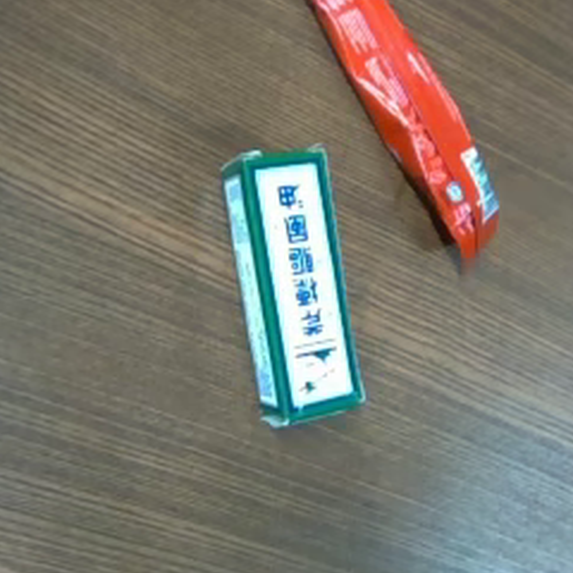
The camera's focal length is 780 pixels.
approx. length of the green packet:
3.6 in
